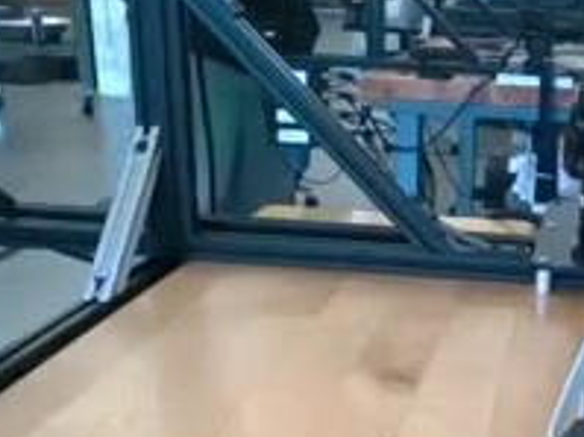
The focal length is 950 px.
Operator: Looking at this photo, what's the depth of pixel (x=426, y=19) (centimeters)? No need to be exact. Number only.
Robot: 227
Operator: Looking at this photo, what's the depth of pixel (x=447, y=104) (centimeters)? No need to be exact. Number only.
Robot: 200
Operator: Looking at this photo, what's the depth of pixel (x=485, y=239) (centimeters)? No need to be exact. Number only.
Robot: 80
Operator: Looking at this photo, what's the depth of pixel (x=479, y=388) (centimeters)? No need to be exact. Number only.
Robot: 56
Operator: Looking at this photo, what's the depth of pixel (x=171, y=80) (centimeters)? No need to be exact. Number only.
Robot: 80
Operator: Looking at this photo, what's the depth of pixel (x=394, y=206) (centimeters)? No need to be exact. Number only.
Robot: 77
